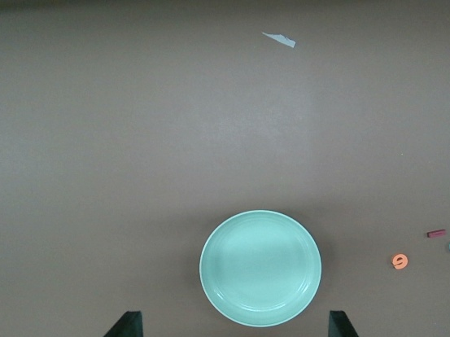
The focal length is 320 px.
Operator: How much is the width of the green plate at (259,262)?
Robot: 19.6cm.
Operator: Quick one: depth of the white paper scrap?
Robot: 49.0cm.
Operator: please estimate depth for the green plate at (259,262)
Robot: 53.0cm.
